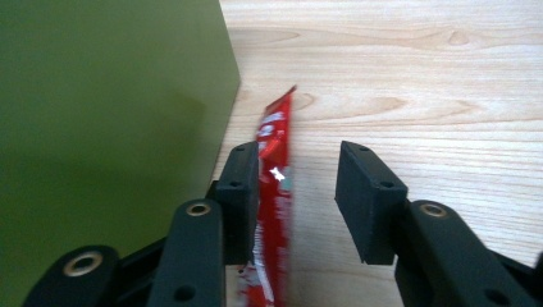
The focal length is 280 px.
**Question:** Checking: how far is the red sachet at pixel (275, 192) from my camera right now, in mm? Roughly is fine.
**Answer:** 102 mm from the camera.

**Question:** Give me the depth of the green lid at pixel (109, 140). Use mm. Roughly is fine.
**Answer:** Around 75 mm.

**Question:** What is the depth value of the spot at pixel (185, 181), in mm? Roughly is fine.
**Answer:** I'd estimate 110 mm.

**Question:** Could you estimate how far the spot at pixel (147, 191) is from the camera, in mm? Roughly is fine.
**Answer:** 93 mm, roughly.

**Question:** Straight-line distance, the red sachet at pixel (275, 192) to the green lid at pixel (109, 140), in mm? Roughly is fine.
**Answer:** approx 56 mm

**Question:** Which sits closer to the camera, the spot at pixel (56, 201) or the spot at pixel (466, 209), in this frame?
**Answer:** The spot at pixel (56, 201).

**Question:** In this photo, does the spot at pixel (181, 78) lie less than 53 mm from the point the shot was taken from? Yes or no?
**Answer:** no

